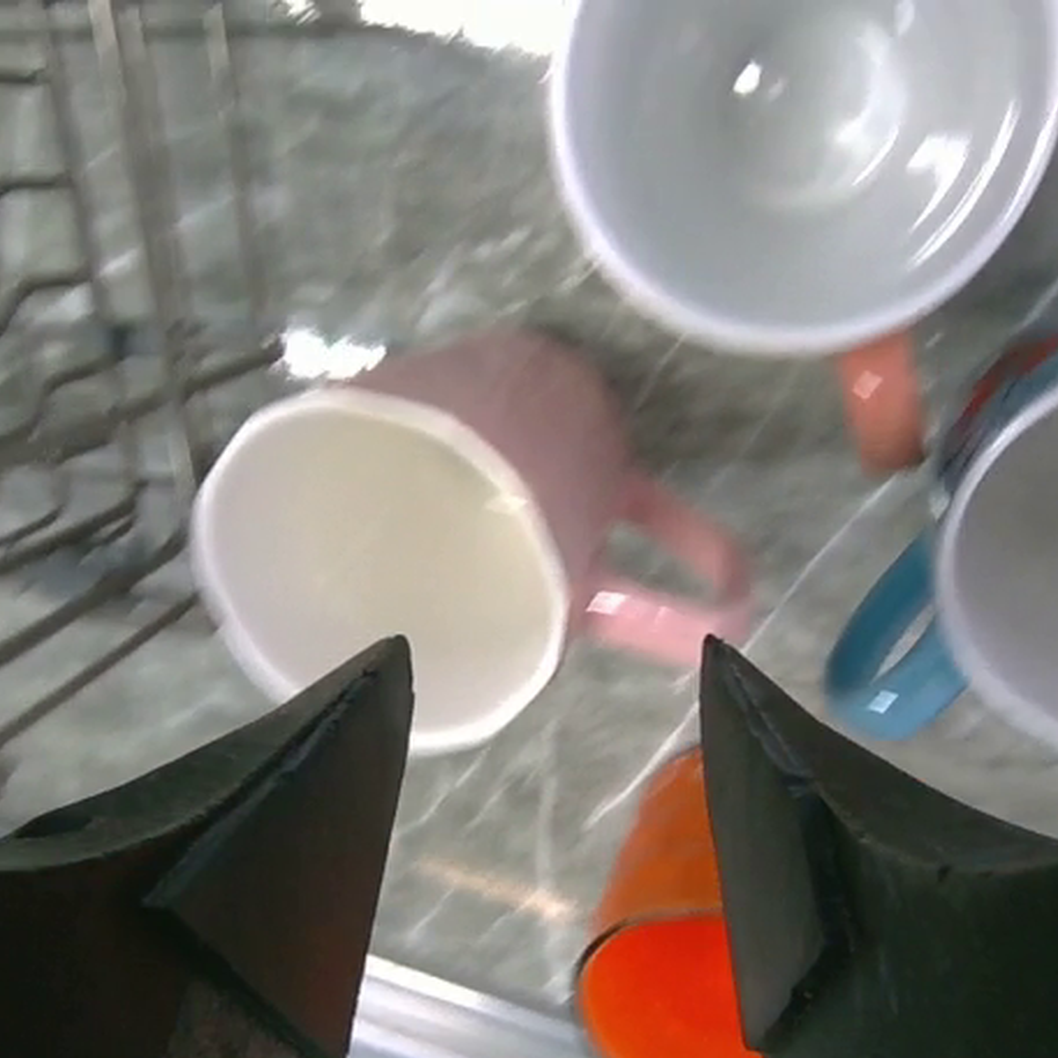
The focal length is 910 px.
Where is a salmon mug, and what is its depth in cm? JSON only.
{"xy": [809, 151], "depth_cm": 23.9}
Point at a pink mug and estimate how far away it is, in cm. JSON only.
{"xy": [392, 568], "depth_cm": 22.0}
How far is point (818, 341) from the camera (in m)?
0.16
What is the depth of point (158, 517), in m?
0.34
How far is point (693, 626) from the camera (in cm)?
19.1
